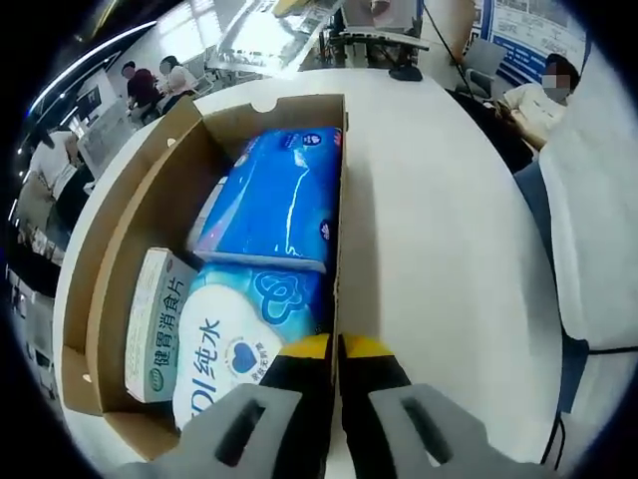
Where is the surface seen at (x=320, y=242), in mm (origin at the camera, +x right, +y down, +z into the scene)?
(-7, 2, 122)

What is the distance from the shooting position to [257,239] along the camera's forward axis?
121 millimetres

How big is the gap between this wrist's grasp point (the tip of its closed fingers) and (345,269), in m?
0.05

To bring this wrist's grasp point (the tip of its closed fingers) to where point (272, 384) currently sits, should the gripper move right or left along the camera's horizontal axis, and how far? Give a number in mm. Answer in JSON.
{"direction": "left", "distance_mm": 20}

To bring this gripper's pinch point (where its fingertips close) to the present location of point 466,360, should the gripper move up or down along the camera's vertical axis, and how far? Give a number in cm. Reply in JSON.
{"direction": "down", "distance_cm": 4.8}

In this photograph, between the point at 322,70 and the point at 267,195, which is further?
the point at 322,70

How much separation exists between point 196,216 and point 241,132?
3.78 inches

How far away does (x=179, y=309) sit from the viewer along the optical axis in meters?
0.12

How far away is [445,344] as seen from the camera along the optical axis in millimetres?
133

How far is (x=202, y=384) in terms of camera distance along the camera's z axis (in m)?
0.08

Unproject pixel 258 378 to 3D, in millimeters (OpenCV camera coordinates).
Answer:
(-35, 67, 80)

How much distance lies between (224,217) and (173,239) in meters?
0.07

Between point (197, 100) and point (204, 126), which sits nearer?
point (204, 126)

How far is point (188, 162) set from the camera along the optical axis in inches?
6.06

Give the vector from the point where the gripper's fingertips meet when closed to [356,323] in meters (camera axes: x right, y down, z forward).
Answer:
(0.021, 0.013, 0.024)

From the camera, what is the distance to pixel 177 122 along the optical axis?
16.4 centimetres

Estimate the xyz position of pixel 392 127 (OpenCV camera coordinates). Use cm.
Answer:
(9.1, -17.0, 27.3)

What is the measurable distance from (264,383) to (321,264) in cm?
7.2

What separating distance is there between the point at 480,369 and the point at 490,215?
0.546ft

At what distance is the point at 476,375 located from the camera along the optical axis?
11.4 cm

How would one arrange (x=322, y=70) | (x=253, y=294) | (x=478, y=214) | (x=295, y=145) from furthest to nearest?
(x=322, y=70) → (x=478, y=214) → (x=295, y=145) → (x=253, y=294)

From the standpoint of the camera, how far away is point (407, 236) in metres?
0.18

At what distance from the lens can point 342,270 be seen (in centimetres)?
17.0

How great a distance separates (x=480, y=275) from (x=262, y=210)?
0.638 ft

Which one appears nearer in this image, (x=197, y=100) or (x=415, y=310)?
(x=415, y=310)

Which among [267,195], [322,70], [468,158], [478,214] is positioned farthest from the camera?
[322,70]

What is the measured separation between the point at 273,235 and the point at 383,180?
0.15 meters
